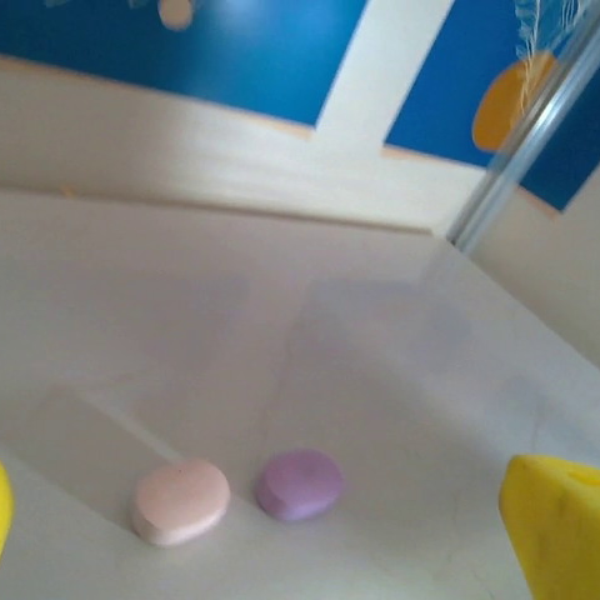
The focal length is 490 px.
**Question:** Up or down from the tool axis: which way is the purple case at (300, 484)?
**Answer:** Down

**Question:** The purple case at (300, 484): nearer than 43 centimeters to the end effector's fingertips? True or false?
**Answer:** True

